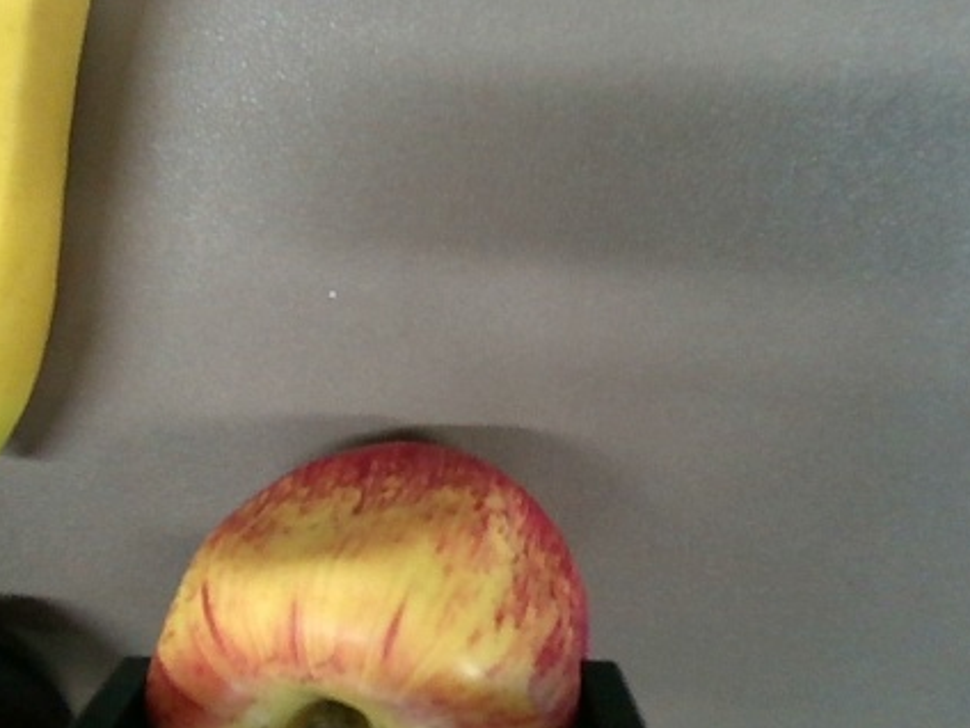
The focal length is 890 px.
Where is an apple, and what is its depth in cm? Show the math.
Location: (362, 683)
Edge pixels: (157, 650), (572, 719)
Size in pixels = sqrt((572 - 157)**2 + (719 - 650)**2) = 421 px
Real size ~ 6.3 cm
Depth = focal length * real size / size in pixels = 890 * 6.3 / 421 = 13.3 cm
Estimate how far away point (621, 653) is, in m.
0.188
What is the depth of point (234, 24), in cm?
15.6
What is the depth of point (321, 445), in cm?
17.8
